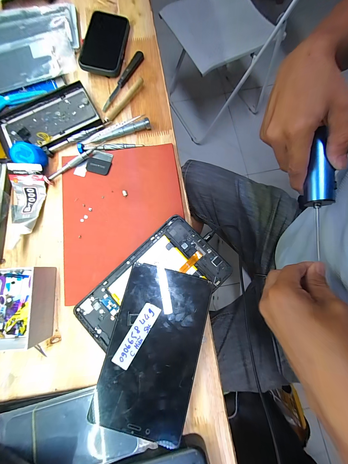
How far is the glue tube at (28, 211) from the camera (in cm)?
28.5
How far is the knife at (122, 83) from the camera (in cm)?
34.8
